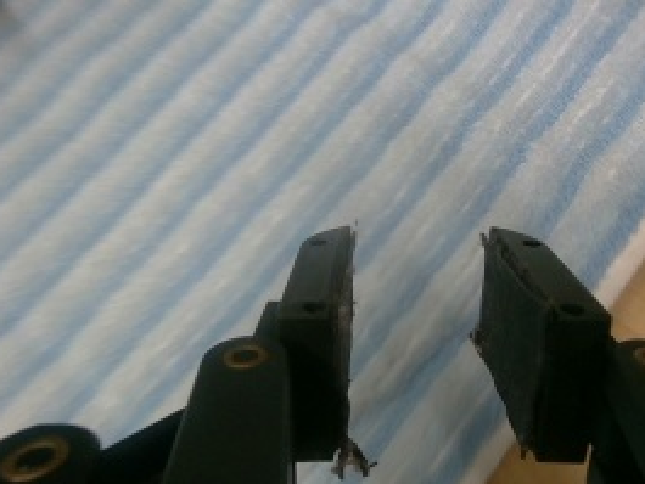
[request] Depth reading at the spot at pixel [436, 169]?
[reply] 17.0 centimetres.
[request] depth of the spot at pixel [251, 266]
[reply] 16.8 centimetres.
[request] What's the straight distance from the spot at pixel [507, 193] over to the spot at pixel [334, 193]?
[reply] 5.5 centimetres.
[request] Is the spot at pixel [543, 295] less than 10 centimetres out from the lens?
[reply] Yep.
